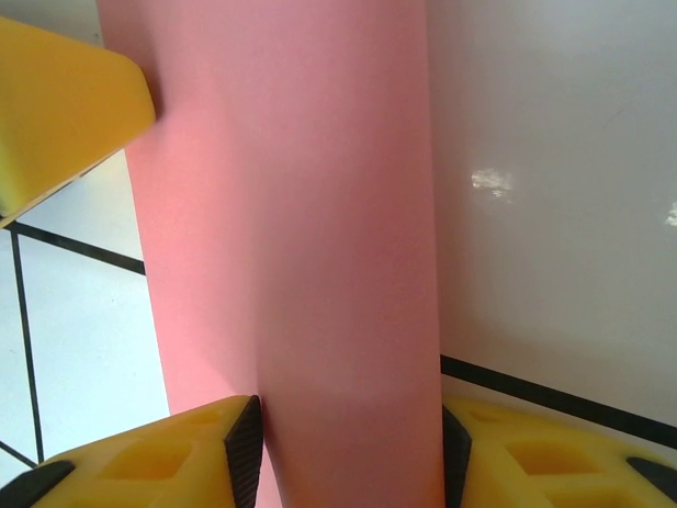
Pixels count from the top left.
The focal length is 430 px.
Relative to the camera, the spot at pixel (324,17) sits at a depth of 67 millimeters.
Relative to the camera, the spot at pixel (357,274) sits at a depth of 71 millimeters.
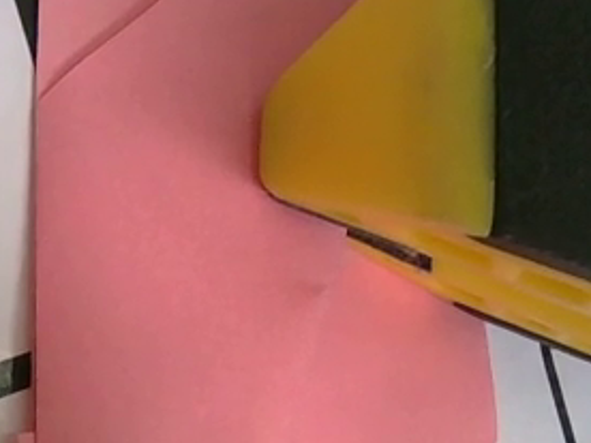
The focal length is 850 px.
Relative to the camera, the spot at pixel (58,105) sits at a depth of 106 millimeters.
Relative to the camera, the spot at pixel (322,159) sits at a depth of 106 millimeters.
